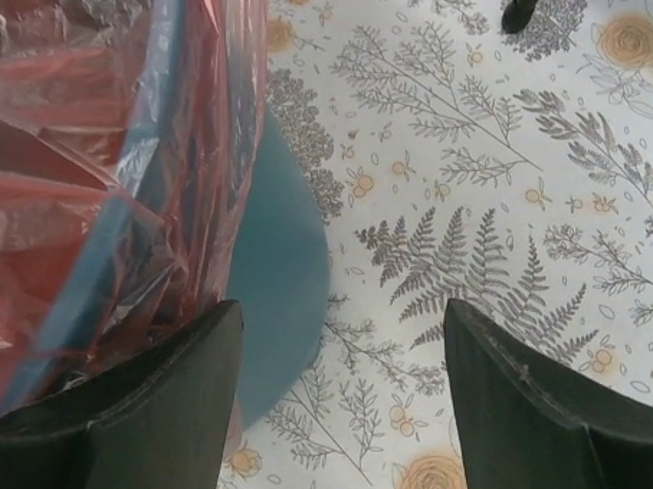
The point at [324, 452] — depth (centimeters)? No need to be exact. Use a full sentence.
The range from the camera to the point at [324, 452] is 34 cm.
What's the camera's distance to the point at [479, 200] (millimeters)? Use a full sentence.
The range from the camera to the point at [479, 200] is 361 mm.
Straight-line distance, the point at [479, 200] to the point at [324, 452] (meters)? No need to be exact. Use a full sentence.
As the crow flies, the point at [479, 200] to the point at [324, 452] is 0.18 m.
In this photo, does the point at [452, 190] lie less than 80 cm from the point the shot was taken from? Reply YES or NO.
YES.
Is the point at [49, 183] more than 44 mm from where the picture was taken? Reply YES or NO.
YES.
